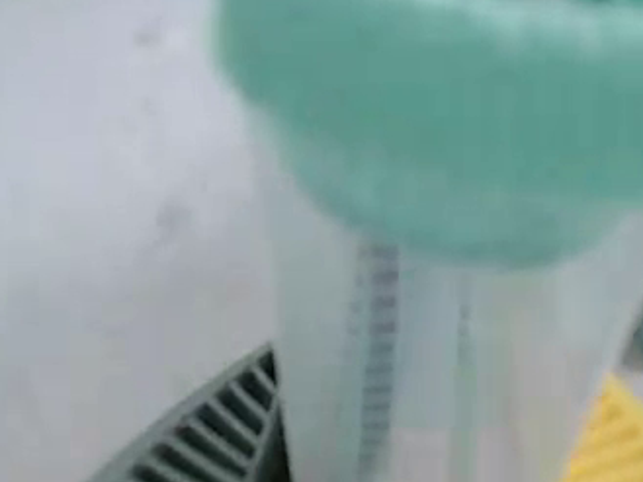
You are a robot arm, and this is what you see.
Question: Depth reading at the surface at 124,344?
Answer: Estimated at 0.28 metres.

Question: how far apart the surface at 192,440 and the surface at 122,194
Answer: I get 0.22 metres.

Question: Depth reading at the surface at 192,440?
Answer: It's about 0.11 metres away.

Question: How far from the surface at 124,344 is the surface at 276,457?
Answer: Estimated: 0.18 metres.

Question: From this vantage point, how far off is the surface at 122,194?
Answer: Depth: 0.32 metres.

Question: What distance separates the surface at 276,457 from the camera?
Answer: It's roughly 0.11 metres from the lens.

Question: Camera-to-surface at 202,143 range?
Answer: Somewhere near 0.33 metres.

Question: How far into the scene is the surface at 143,246, counting from the camera?
Answer: The camera is 0.30 metres from the surface at 143,246.

